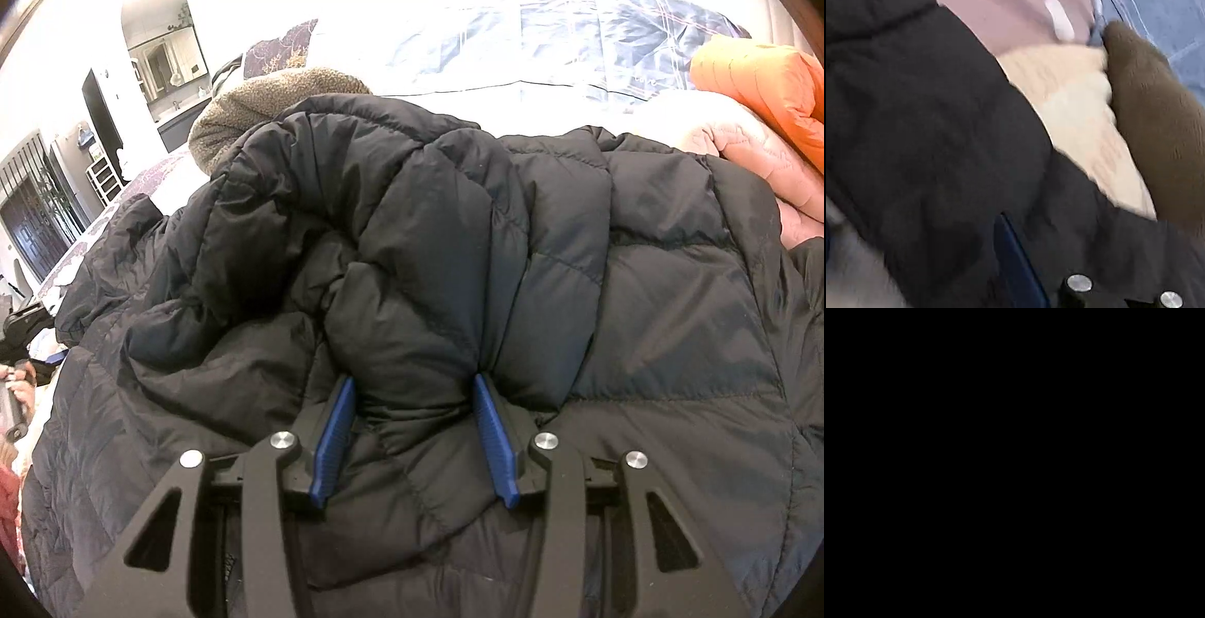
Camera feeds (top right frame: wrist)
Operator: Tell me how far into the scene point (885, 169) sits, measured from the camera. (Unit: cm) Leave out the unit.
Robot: 9.6
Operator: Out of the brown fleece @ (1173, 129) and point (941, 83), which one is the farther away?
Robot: brown fleece @ (1173, 129)
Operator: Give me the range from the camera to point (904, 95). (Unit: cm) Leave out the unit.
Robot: 10.0
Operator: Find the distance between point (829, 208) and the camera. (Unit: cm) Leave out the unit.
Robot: 9.2
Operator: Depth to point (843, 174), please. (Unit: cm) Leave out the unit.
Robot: 8.8
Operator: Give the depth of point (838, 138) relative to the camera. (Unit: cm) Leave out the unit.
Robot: 8.7
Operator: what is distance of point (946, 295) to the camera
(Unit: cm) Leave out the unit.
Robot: 10.6
